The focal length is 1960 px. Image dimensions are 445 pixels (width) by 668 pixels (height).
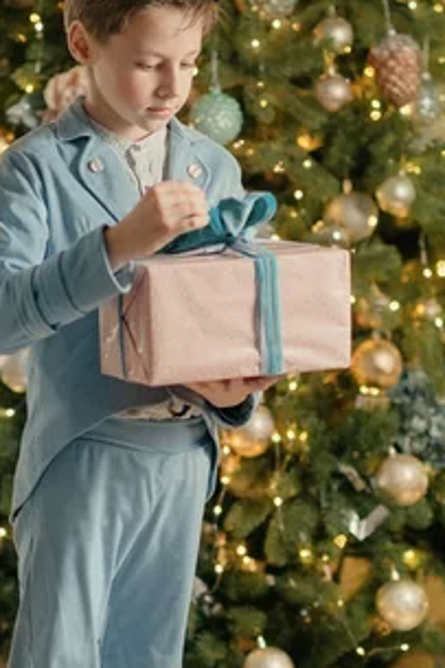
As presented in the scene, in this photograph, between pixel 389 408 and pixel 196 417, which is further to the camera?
pixel 389 408

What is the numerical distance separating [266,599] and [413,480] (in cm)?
34

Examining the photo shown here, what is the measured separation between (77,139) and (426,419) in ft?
3.65

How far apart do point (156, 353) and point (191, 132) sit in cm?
48

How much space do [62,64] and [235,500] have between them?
31.9 inches

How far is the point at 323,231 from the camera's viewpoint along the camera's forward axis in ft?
11.0

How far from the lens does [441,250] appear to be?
3.53 m

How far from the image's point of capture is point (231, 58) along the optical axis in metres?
3.36

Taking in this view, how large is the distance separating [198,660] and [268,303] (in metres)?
1.17

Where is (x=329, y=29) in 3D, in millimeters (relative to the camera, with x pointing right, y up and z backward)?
(182, 516, -3371)

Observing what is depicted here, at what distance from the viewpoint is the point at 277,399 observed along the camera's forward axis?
11.0ft

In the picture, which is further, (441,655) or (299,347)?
(441,655)

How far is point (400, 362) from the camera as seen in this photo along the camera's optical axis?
3.36m

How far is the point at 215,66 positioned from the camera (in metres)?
3.32

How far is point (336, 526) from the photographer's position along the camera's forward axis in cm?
334

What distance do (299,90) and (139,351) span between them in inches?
46.1

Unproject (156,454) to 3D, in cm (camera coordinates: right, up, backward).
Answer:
(-9, -16, -254)

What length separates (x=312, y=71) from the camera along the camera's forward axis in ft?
11.2

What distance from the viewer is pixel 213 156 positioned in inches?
104

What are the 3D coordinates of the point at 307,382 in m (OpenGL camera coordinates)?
(0.15, -0.08, -3.43)

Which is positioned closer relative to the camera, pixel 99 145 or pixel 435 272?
pixel 99 145
